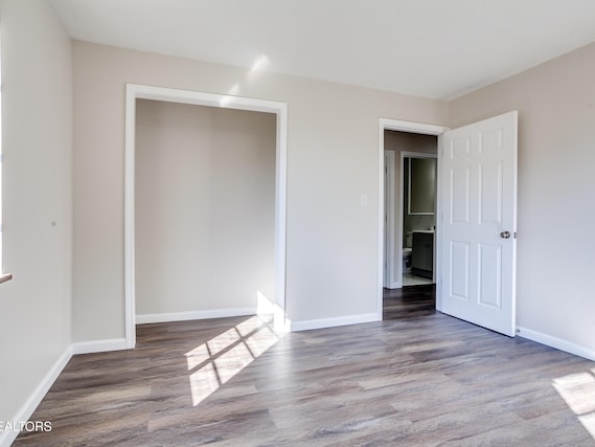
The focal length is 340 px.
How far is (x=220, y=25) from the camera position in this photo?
95.0 inches

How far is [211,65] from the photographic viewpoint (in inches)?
117

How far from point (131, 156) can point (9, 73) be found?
1.11 m

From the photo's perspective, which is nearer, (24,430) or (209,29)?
(24,430)

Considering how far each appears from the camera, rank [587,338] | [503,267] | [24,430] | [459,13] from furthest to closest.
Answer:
[503,267] → [587,338] → [459,13] → [24,430]

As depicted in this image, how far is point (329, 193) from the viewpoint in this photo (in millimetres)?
3389

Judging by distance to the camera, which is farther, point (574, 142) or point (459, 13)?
point (574, 142)

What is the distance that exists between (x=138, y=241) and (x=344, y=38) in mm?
2670

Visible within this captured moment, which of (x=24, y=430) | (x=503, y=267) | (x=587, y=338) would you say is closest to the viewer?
(x=24, y=430)

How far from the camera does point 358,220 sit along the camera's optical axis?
3525 millimetres

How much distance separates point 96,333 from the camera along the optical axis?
2.68 m

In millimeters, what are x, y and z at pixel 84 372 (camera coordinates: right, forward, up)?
(-1473, 2321, -1025)

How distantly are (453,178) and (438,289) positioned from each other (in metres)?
1.31

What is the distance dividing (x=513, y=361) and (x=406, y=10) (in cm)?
264

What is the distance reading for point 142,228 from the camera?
3.44 meters

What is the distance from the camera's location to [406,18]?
2318 mm

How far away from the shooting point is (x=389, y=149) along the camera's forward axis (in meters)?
5.17

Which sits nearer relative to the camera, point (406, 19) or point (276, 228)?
point (406, 19)

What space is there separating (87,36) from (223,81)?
105 cm

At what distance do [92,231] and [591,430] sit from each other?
11.2 ft

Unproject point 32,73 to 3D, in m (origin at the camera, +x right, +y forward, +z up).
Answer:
(-1.50, 1.90, 0.85)

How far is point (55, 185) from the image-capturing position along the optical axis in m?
2.27

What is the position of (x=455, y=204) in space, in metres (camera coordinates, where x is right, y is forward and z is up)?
(1.73, 3.75, 0.21)
